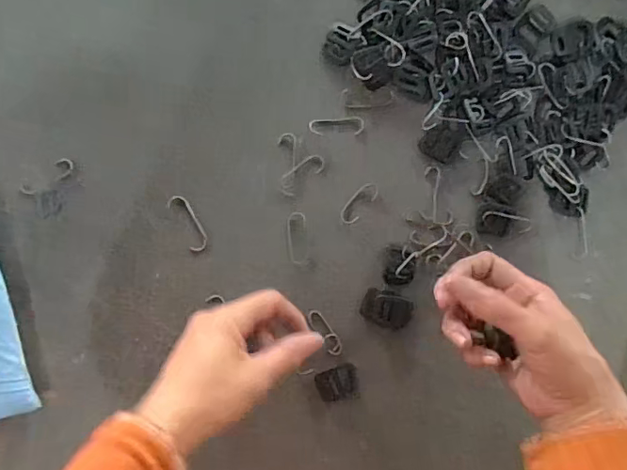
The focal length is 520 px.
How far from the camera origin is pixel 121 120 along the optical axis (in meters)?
0.416

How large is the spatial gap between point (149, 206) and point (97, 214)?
0.039 m

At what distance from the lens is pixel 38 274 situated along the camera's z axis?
401 millimetres

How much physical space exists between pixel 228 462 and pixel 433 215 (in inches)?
10.02

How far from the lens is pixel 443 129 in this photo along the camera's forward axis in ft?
1.418

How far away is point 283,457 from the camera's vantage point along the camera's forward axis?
1.362 feet

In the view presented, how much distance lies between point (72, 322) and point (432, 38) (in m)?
0.364

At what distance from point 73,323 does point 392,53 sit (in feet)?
1.085

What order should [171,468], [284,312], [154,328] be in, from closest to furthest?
[171,468], [284,312], [154,328]

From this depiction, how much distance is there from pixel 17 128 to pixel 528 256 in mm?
426

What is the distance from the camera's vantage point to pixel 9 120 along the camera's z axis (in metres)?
0.410

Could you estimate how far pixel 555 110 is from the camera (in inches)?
17.25

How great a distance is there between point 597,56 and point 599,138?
6.9cm

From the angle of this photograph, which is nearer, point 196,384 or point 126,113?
point 196,384

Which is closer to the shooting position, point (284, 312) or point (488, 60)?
point (284, 312)

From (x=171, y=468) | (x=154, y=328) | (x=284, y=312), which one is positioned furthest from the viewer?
(x=154, y=328)

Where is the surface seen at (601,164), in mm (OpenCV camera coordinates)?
(245, -60, 445)

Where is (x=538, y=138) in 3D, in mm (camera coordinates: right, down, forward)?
(189, -81, 439)

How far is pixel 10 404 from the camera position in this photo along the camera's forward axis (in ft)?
1.241

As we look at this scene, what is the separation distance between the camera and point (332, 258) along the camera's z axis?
1.393 feet

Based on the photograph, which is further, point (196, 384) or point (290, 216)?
point (290, 216)

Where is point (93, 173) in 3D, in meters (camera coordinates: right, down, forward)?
(-0.172, -0.048, 0.409)

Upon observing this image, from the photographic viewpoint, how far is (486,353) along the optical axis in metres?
0.345
